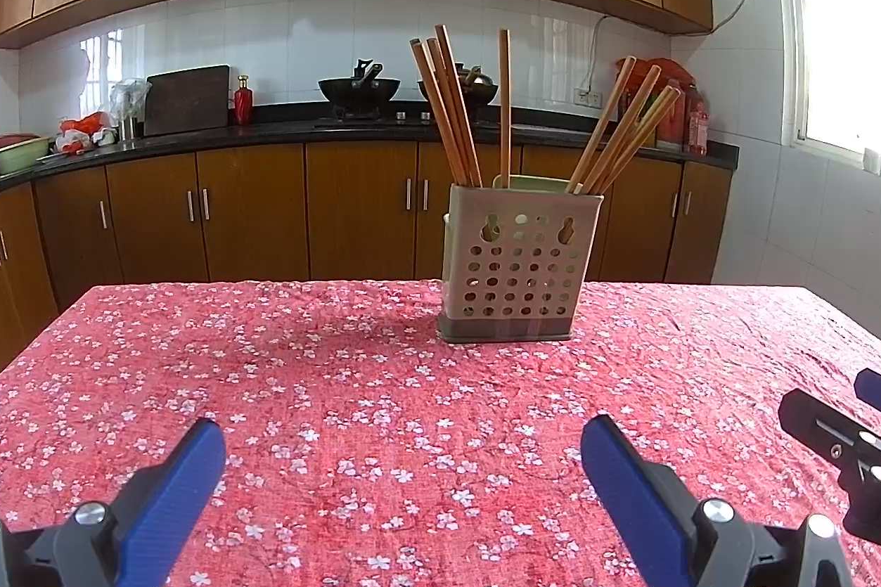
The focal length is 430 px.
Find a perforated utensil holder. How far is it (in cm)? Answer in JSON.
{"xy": [517, 248], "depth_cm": 36.3}
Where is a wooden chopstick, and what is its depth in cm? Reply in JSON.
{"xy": [415, 45], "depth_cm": 25.3}
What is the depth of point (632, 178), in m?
1.558
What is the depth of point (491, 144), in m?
1.441
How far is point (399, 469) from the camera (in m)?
0.254
